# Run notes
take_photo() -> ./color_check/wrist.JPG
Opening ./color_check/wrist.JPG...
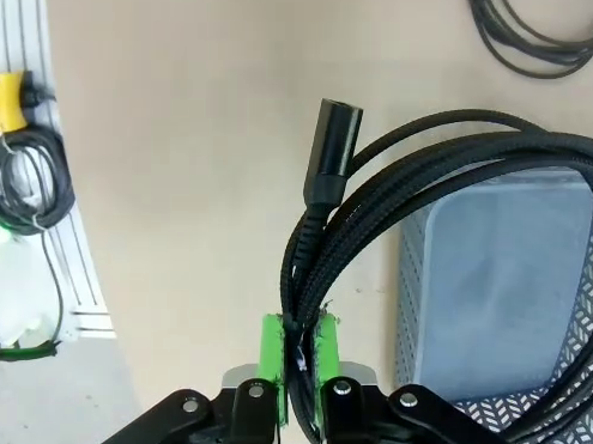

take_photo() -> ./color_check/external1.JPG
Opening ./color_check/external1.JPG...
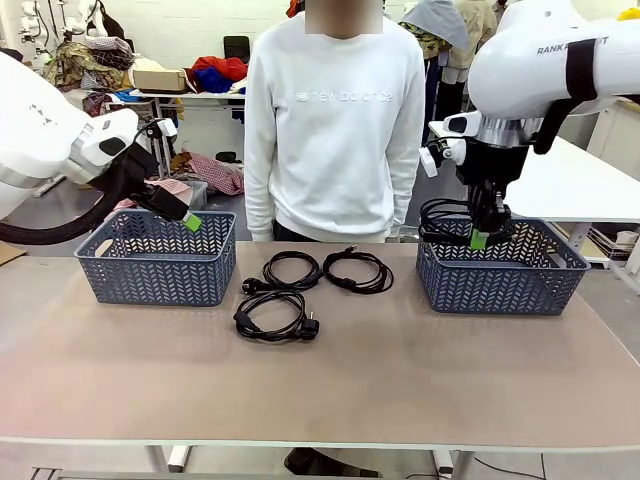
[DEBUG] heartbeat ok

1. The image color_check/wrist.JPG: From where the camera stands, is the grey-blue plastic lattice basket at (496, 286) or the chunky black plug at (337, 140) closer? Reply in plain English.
The chunky black plug is nearer.
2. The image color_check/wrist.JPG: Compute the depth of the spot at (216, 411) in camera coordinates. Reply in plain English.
I'd estimate 0.100 m.
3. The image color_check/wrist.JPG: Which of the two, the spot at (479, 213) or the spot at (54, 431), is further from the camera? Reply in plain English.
Farther: the spot at (54, 431)
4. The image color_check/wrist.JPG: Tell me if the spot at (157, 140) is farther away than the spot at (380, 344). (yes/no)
No
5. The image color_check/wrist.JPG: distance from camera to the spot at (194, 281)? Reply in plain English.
Maybe 0.405 m.
